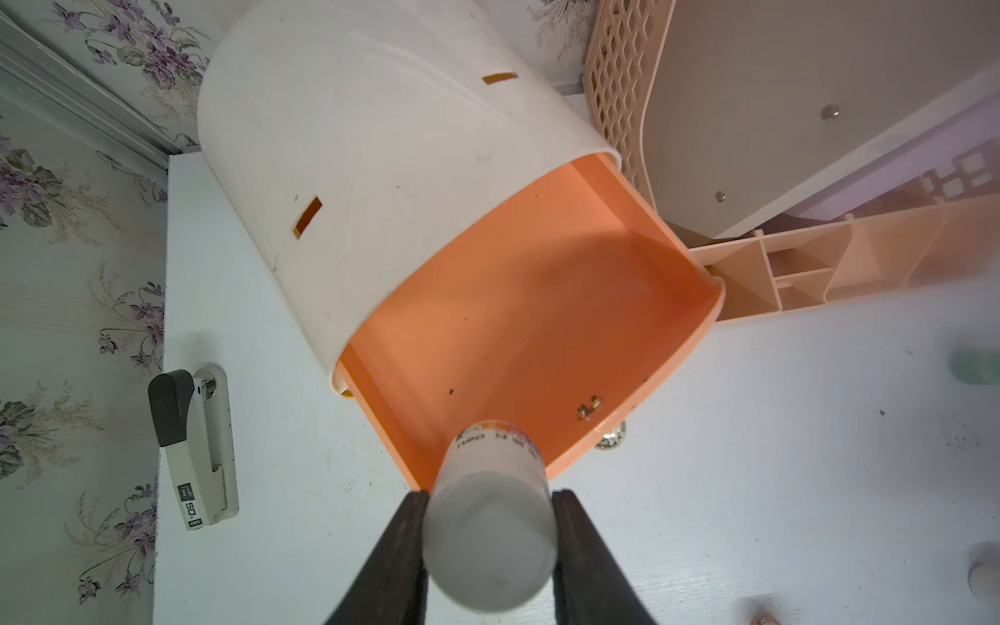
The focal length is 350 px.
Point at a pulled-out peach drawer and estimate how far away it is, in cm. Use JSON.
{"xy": [541, 303], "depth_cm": 21.6}
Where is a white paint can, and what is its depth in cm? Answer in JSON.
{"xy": [489, 535], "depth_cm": 7.6}
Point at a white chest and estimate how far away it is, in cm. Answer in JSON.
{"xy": [379, 162], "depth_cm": 15.8}
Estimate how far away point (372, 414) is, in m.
0.180
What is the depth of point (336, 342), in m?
0.164
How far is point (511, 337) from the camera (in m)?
0.213
